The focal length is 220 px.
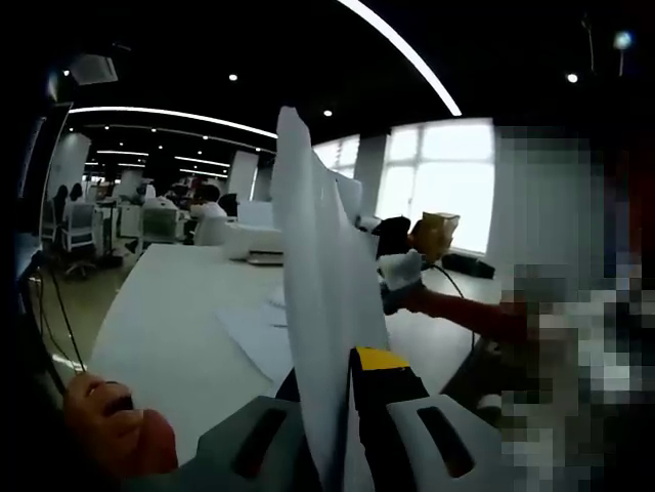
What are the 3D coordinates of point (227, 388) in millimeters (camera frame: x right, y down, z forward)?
(-156, 186, 207)

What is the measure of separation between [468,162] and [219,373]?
3.13m

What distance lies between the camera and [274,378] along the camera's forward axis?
257mm

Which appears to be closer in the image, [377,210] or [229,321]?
[229,321]

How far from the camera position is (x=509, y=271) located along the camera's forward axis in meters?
1.99

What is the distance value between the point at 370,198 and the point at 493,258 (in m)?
2.20

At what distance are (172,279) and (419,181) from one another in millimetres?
3135

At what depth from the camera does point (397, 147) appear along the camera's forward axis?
3.26 metres

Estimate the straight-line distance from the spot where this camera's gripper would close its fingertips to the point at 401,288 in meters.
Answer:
0.26

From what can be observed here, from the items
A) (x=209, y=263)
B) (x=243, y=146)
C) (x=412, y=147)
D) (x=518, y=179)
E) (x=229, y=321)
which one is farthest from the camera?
(x=243, y=146)

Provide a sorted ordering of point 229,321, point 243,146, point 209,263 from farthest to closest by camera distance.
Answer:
point 243,146 > point 209,263 > point 229,321

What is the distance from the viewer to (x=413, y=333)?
480 mm

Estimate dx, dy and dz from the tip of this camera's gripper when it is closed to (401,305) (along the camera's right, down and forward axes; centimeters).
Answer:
(10.7, 6.0, 26.4)

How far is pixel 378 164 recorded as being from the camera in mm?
3523

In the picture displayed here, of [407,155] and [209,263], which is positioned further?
[407,155]

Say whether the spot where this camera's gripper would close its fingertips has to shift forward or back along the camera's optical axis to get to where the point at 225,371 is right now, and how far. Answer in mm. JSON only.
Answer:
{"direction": "forward", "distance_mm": 113}

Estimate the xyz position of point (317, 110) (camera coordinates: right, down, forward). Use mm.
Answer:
(-527, -2540, 3400)

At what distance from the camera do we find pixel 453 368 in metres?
0.33

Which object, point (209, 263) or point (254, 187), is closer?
point (209, 263)

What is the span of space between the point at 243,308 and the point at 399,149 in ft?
11.38

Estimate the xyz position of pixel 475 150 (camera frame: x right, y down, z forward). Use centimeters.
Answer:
(173.6, -130.6, 231.1)

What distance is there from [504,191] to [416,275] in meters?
2.58

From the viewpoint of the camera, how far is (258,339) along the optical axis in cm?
34.5

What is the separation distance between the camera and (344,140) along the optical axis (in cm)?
418.1

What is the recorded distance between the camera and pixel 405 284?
36.2 centimetres

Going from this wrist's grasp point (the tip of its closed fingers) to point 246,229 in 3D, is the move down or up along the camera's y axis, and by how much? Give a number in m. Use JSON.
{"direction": "up", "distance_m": 0.129}
